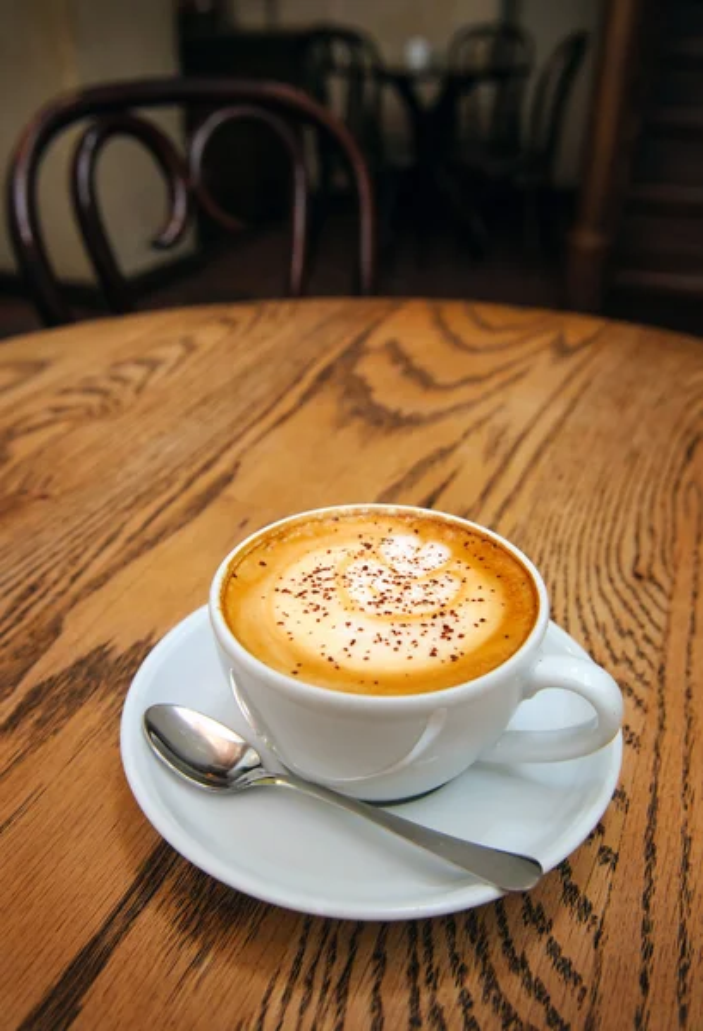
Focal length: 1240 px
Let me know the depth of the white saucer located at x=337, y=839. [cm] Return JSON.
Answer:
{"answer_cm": 36.0}
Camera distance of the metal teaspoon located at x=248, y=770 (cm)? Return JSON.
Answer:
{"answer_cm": 37.8}
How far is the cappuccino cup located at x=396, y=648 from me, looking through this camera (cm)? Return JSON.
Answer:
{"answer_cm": 37.2}
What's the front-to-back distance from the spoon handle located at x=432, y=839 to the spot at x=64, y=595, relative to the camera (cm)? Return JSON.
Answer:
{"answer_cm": 12.8}
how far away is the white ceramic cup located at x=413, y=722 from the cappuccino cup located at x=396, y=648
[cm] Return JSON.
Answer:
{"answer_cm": 3.1}
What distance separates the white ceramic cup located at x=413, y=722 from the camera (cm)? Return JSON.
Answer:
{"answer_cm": 34.7}
